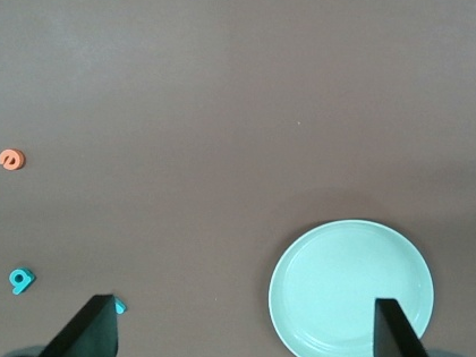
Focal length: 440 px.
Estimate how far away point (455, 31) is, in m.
0.51
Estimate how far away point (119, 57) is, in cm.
51.7
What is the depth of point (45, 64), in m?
0.52
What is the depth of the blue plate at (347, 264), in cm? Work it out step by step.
True span ≈ 19.8 cm
Opposite edges: (283, 342), (414, 247)
Apparent span = √((414 - 283)² + (342 - 247)²) = 162 px
Depth = focal length × true span / apparent span = 440 × 19.8 / 162 = 53.8 cm
